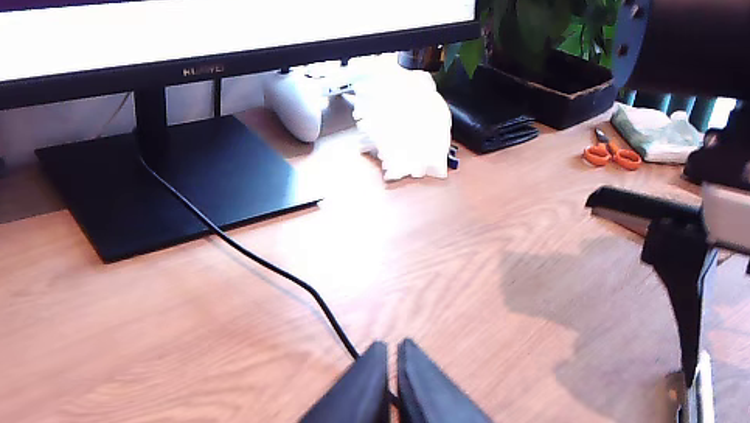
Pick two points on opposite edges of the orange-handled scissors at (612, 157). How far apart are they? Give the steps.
Physical size ≈ 4.5 cm
Endpoints: (594, 146), (632, 170)
Size in pixels = √((632 - 594)² + (170 - 146)²) = 45 px
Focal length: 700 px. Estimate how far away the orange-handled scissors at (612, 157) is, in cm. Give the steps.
Distance from the camera = focal length · physical size / size in pixels = 700 · 4.5 / 45 = 70.0 cm
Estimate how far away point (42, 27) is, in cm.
43.3
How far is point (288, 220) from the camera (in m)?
0.567
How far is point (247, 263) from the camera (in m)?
0.511
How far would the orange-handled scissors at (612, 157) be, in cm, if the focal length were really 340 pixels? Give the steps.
Distance from the camera = focal length · physical size / size in pixels = 340 · 4.5 / 45 = 34.0 cm
